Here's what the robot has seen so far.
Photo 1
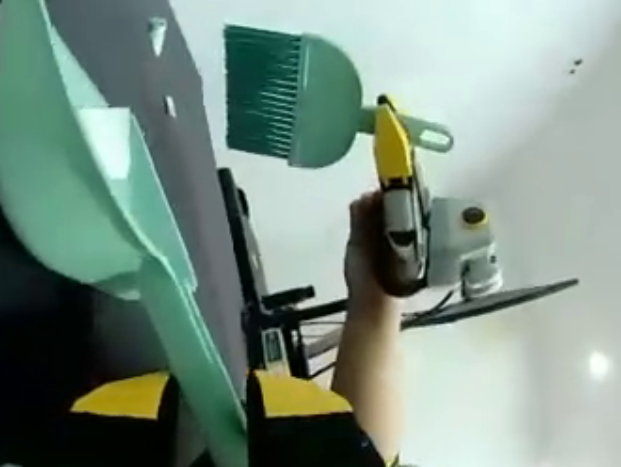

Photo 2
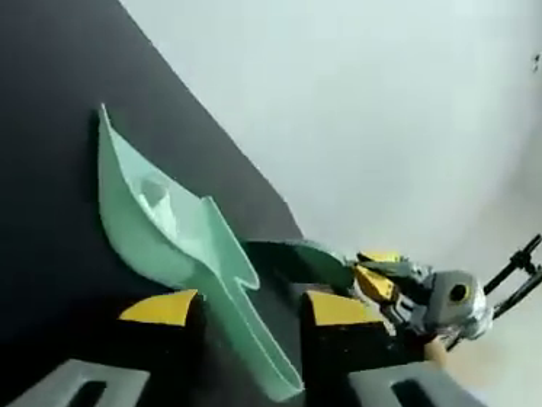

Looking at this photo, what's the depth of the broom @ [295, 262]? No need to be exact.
The depth is 36 cm.
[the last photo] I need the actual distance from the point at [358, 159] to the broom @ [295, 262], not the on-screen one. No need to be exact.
They're about 74 cm apart.
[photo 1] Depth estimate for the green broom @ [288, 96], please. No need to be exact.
Roughly 30 cm from the viewpoint.
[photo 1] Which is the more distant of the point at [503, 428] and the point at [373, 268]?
The point at [503, 428], by depth.
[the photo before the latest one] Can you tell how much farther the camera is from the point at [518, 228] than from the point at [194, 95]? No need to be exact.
That's about 169 cm.
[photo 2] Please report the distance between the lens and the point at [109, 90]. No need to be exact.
It's 23 cm away.
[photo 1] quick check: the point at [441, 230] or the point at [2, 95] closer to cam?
Looks like the point at [2, 95].
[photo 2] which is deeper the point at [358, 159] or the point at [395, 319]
The point at [358, 159], I'd say.
